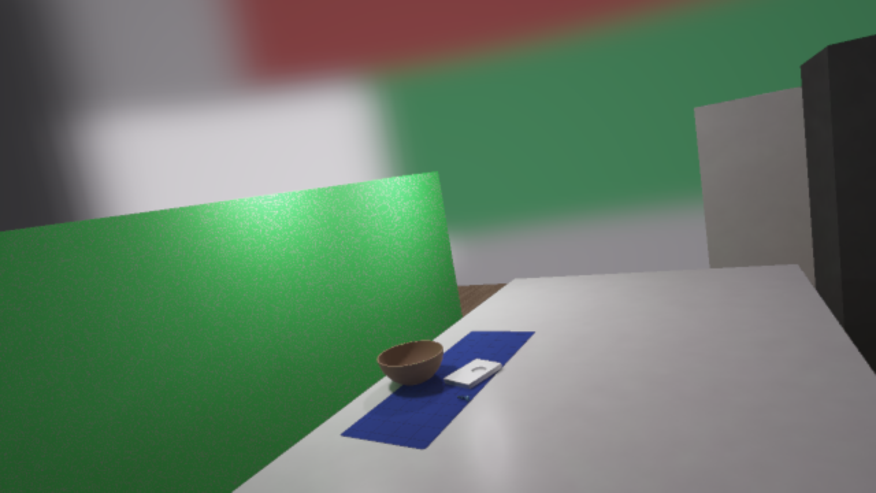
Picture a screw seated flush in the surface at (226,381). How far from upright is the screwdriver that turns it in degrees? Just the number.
90
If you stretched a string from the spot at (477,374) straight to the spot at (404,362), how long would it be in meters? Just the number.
0.208
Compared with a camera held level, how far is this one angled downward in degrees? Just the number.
8
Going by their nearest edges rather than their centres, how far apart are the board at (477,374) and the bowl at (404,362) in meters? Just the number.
0.027
